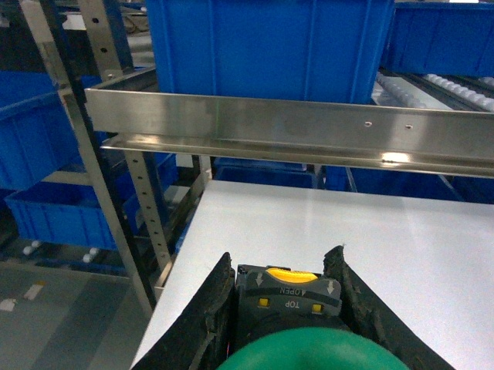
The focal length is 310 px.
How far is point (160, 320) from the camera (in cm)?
38.7
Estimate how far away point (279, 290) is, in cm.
8.1
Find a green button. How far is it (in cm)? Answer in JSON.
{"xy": [297, 349], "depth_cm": 5.9}
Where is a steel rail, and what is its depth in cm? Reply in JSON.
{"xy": [293, 127], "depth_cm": 48.8}
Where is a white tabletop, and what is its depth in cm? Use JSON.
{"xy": [324, 223], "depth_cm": 51.2}
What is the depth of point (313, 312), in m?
0.078
